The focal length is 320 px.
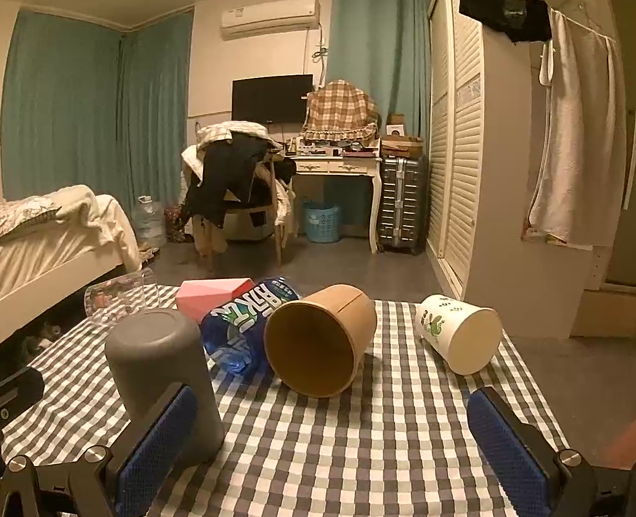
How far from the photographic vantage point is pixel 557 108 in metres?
0.896

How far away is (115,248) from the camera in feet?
4.569

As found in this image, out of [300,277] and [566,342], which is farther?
[300,277]

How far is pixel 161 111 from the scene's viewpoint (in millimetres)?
2922

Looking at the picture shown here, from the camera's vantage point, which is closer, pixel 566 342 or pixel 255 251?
pixel 566 342

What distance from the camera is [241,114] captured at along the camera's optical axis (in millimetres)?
2669

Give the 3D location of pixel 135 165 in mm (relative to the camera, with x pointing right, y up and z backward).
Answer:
(-2053, 1096, -3144)

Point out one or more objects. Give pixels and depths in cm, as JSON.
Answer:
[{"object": "white printed cup", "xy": [461, 331], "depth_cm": 27.2}, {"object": "brown paper cup", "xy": [319, 339], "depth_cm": 32.9}, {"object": "blue bottle", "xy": [245, 323], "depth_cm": 27.2}]

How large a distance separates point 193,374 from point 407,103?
8.968 ft

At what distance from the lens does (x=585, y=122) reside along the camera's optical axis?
856 mm

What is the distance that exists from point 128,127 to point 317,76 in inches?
86.62

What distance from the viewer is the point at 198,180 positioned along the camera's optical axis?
173.5 cm

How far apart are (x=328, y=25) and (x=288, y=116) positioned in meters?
0.952

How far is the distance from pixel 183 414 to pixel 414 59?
2.897 meters

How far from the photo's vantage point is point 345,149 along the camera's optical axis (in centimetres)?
230.3

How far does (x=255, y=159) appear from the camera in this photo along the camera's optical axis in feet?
5.207

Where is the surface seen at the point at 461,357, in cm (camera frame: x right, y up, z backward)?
(13.7, -9.3, -27.8)
